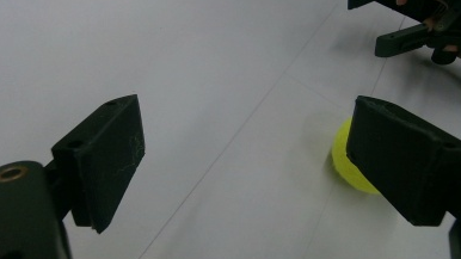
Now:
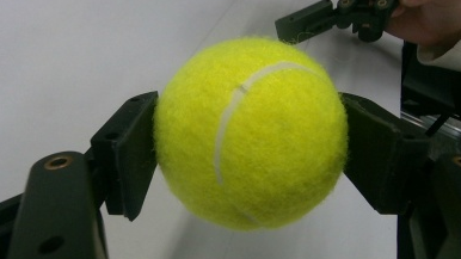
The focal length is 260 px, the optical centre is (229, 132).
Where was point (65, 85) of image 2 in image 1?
[208, 71]
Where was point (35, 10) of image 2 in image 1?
[182, 15]
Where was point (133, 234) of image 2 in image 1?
[263, 180]
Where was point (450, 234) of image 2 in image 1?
on the gripper
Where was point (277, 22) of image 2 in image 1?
[378, 38]
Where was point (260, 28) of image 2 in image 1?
[346, 45]
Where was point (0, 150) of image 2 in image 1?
[173, 110]
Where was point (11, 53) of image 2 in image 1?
[171, 45]
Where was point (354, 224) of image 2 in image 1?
hidden
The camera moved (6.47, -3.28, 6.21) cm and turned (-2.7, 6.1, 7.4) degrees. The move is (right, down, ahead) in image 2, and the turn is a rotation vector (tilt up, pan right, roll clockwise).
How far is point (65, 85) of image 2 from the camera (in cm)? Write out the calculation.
Same point in image 1: (208, 71)
Lens distortion: small
Corrected for the turn = (208, 71) rotated by (2.7, -6.1, -7.4) degrees = (171, 62)
Disparity in x = 171 - 65 = 106 px
Pixels from centre = 171 - 229 = -58 px
Depth = (focal length · move right - pixels from centre · move ahead) / disparity = (260 · 6.47 - (-58) · 6.21) / 106 = (1682.2 - (-360.18)) / 106 = 2042.38 / 106 = 19.3 cm
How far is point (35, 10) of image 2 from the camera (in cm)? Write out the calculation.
Same point in image 1: (182, 15)
Lens distortion: small
Corrected for the turn = (182, 15) rotated by (2.7, -6.1, -7.4) degrees = (135, 6)
Disparity in x = 135 - 35 = 100 px
Pixels from centre = 135 - 229 = -94 px
Depth = (focal length · move right - pixels from centre · move ahead) / disparity = (260 · 6.47 - (-94) · 6.21) / 100 = (1682.2 - (-583.74)) / 100 = 2265.94 / 100 = 22.7 cm
